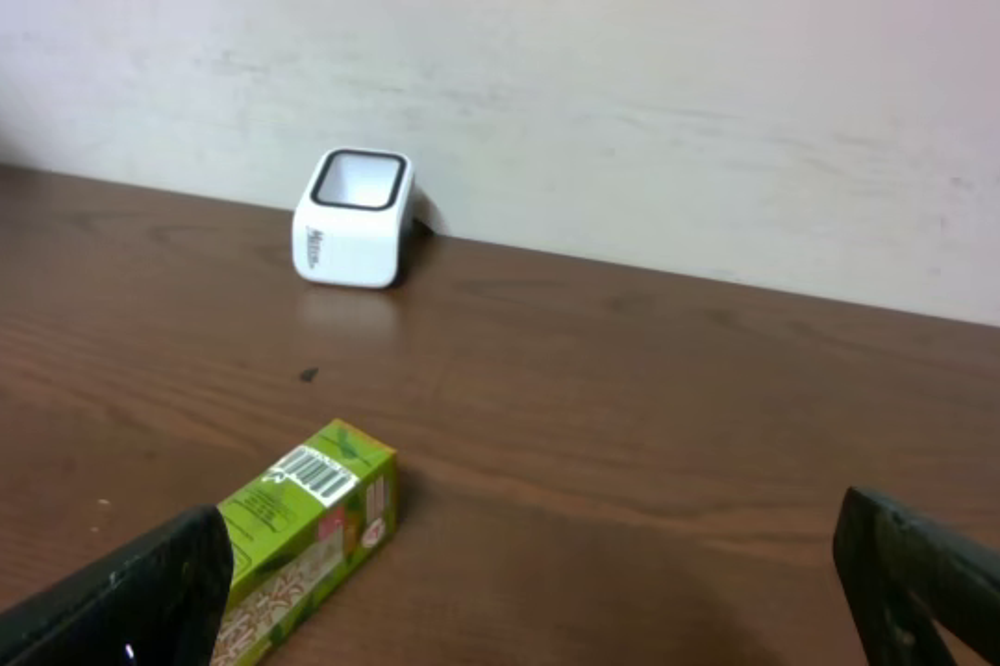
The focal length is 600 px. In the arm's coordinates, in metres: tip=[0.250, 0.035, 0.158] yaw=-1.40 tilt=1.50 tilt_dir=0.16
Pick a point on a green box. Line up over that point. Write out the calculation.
Green box: at (310, 515)
Where the gripper would land: below the picture
Gap right in the picture ≈ -0.071 m
Gap up in the picture ≈ 0.098 m
Picture right, in the arm's axes = (cos(yaw), sin(yaw)) = (cos(-1.40), sin(-1.40)) = (0.170, -0.985)
Picture up, in the arm's axes = (-sin(yaw), cos(yaw)) = (0.985, 0.170)
Move = gap right × picture right + gap up × picture up = -0.071 × (0.170, -0.985) + 0.098 × (0.985, 0.170) = (0.084, 0.087) m
Target = tip + move = (0.250, 0.035) + (0.084, 0.087) = (0.334, 0.122) m
Distance to move = √(0.084² + 0.087²) = 0.121 m
Lined up before moving (within 0.02 m)? 0.121 ≥ 0.02, so no
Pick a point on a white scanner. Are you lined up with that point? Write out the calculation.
White scanner: at (350, 221)
Where the gripper would land: below the picture
Gap right in the picture ≈ -0.130 m
Gap up in the picture ≈ 0.390 m
Picture right, in the arm's axes = (cos(yaw), sin(yaw)) = (cos(-1.40), sin(-1.40)) = (0.170, -0.985)
Picture up, in the arm's axes = (-sin(yaw), cos(yaw)) = (0.985, 0.170)
Move = gap right × picture right + gap up × picture up = -0.130 × (0.170, -0.985) + 0.390 × (0.985, 0.170) = (0.362, 0.194) m
Target = tip + move = (0.250, 0.035) + (0.362, 0.194) = (0.612, 0.229) m
Distance to move = √(0.362² + 0.194²) = 0.411 m
Lined up (within 0.02 m)? 0.411 ≥ 0.02, so no
